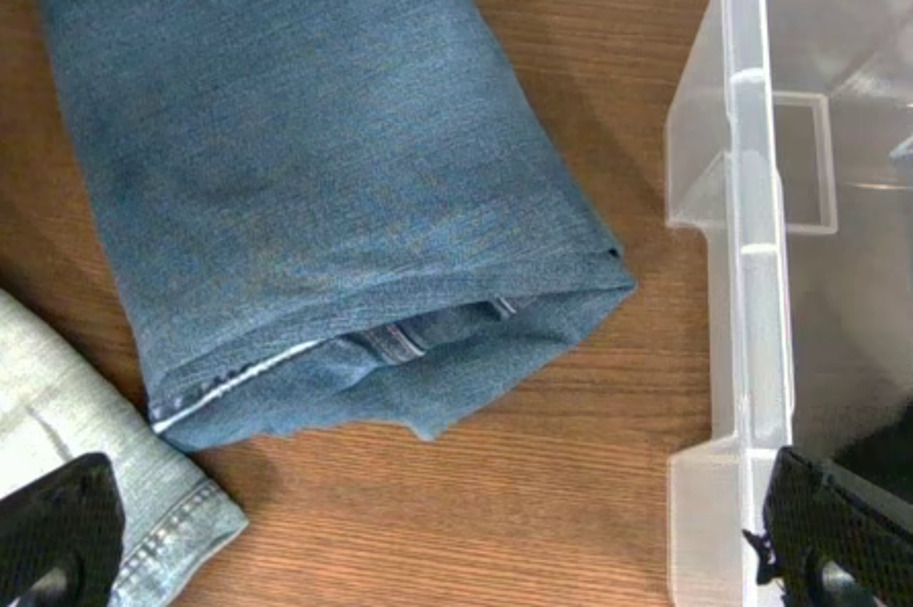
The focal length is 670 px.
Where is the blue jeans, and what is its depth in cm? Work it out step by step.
Pixel: (362, 249)
Edge pixels: (110, 261), (521, 96)
Size in pixels = √((521 − 110)² + (261 − 96)²) = 443 px
True size ≈ 18.3 cm
Depth = focal length × true size ÷ size in pixels = 670 × 18.3 ÷ 443 = 27.7 cm
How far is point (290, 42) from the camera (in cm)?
28.8
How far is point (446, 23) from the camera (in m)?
0.295
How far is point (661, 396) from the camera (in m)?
0.291
